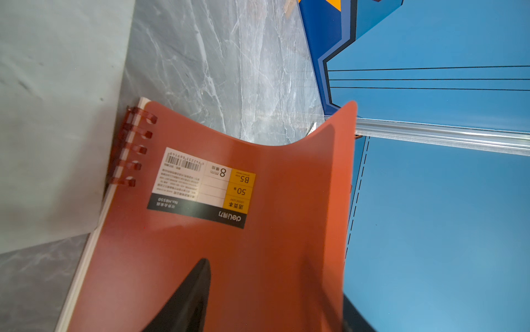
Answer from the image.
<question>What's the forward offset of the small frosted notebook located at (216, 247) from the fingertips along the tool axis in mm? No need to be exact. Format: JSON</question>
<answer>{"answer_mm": 32}</answer>
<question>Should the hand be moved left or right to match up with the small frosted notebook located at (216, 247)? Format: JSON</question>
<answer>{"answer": "left"}</answer>
